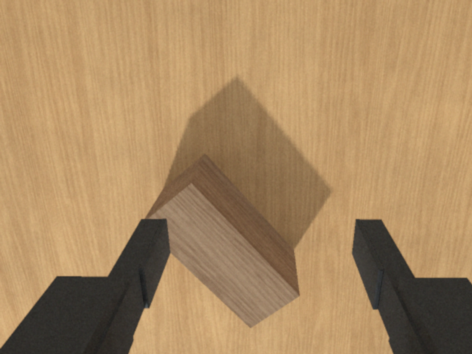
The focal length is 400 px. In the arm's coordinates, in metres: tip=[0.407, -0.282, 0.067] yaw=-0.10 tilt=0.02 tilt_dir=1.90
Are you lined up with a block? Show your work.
Block: at (227, 242)
Going straight down, the gripper lands at: (263, 134)
Offset right in the picture ≈ -0.022 m
Offset up in the picture ≈ -0.052 m
Picture right, in the arm's axes = (cos(yaw), sin(yaw)) = (cos(-0.10), sin(-0.10)) = (0.995, -0.100)
Picture up, in the arm's axes = (-sin(yaw), cos(yaw)) = (0.100, 0.995)
Move = offset right × picture right + offset up × picture up = -0.022 × (0.995, -0.100) + (-0.052) × (0.100, 0.995) = (-0.027, -0.050) m
Goal = tip + move = (0.407, -0.282) + (-0.027, -0.050) = (0.380, -0.332) m
Distance to move = √((-0.027)² + (-0.050)²) = 0.057 m
Lined up (within 0.02 m)? 0.057 ≥ 0.02, so no
